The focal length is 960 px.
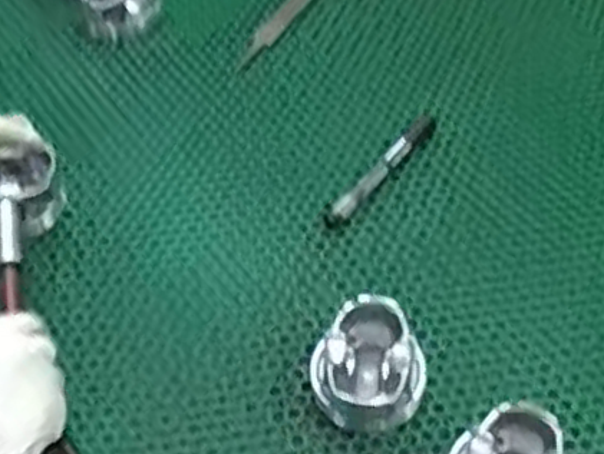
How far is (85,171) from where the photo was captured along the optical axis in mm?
827

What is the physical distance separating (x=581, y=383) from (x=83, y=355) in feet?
1.20

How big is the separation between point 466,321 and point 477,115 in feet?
0.70

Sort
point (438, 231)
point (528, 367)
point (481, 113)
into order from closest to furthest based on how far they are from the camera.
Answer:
1. point (528, 367)
2. point (438, 231)
3. point (481, 113)

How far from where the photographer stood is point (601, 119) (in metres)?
0.84

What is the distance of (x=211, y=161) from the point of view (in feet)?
2.75

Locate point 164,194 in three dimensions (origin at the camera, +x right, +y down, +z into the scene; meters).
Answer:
(-0.117, -0.028, 0.818)

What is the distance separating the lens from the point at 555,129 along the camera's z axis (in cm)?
83.3

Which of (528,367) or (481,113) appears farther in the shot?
(481,113)

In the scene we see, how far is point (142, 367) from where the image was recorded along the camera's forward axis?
2.339ft

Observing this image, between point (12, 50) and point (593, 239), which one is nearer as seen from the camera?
point (593, 239)

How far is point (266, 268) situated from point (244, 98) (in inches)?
7.47

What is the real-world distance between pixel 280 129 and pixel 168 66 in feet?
0.44

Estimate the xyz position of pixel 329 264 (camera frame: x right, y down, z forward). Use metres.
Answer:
(0.021, 0.029, 0.757)

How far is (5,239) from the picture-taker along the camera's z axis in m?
0.73

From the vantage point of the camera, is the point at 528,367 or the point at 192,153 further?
the point at 192,153

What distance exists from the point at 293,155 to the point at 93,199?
0.17m

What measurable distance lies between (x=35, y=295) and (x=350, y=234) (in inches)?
9.82

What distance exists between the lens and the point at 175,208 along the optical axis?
31.80 inches

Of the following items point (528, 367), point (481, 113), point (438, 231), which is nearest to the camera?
point (528, 367)

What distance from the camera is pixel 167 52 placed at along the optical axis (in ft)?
2.96

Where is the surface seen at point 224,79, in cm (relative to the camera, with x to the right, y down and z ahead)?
(-7.1, -13.6, 88.8)

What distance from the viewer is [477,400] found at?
68.0 cm
